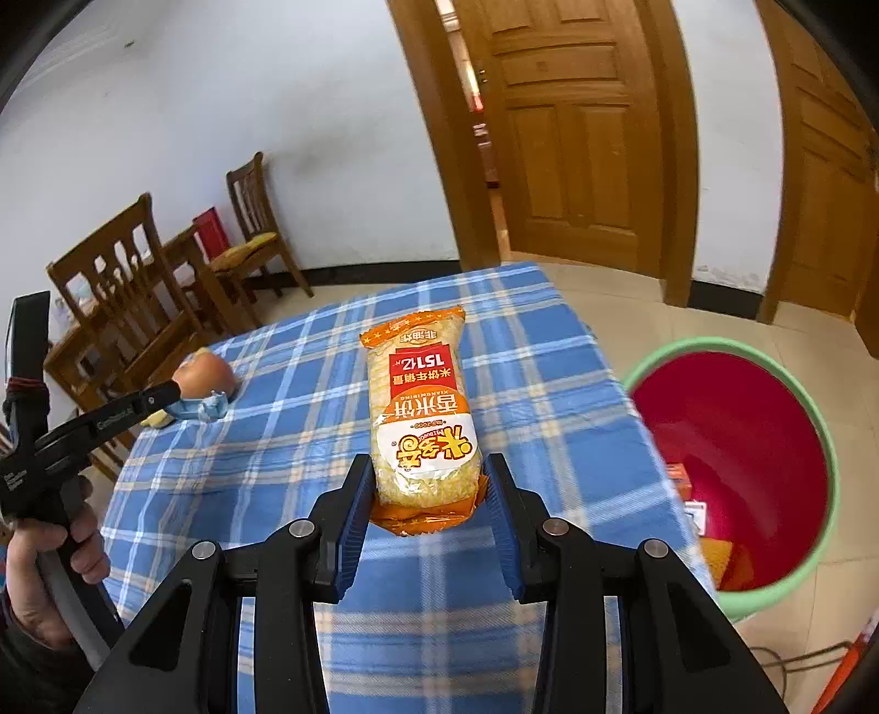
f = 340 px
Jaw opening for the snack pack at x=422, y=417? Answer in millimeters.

My estimate is 36 mm.

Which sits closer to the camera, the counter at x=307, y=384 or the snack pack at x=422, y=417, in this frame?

The closer one is the snack pack.

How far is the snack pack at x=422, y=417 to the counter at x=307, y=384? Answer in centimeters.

My estimate is 23.3 cm.

